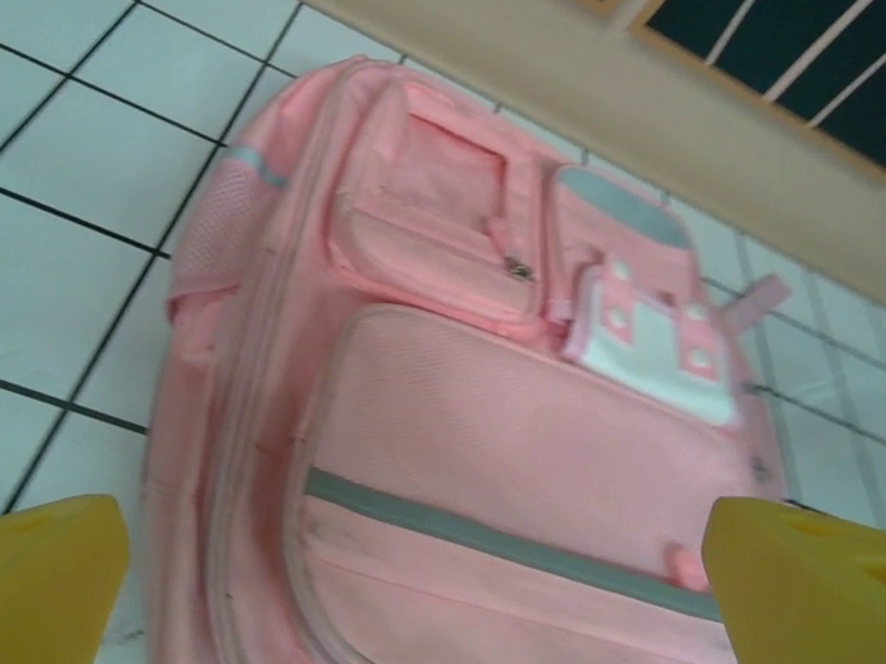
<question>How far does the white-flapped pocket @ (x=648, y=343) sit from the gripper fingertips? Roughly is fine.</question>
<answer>about 258 millimetres</answer>
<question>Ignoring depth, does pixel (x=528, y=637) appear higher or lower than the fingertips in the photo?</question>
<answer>lower</answer>
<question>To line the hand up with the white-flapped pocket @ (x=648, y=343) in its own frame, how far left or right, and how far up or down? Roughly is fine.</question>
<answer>128 millimetres right, 84 millimetres down</answer>
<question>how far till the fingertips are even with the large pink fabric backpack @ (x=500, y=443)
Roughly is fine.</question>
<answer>about 129 millimetres</answer>
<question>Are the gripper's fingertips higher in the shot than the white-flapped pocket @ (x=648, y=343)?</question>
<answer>no</answer>
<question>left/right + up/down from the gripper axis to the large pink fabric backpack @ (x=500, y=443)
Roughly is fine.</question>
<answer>37 millimetres right, 89 millimetres down</answer>
